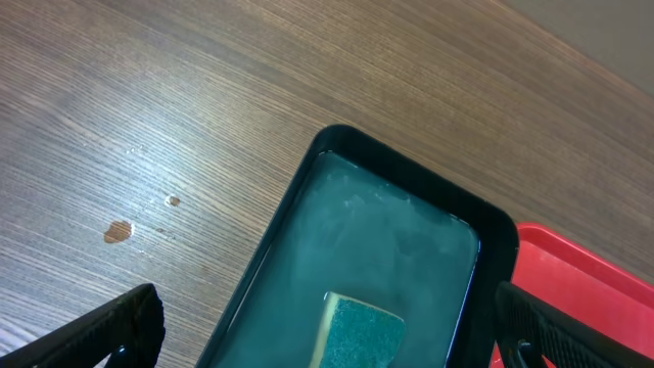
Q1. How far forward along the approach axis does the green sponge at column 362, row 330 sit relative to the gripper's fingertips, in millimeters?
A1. 91 millimeters

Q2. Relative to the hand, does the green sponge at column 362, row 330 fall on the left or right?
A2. right

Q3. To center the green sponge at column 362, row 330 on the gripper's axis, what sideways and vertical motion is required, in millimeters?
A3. 25 millimeters to the right and 120 millimeters down

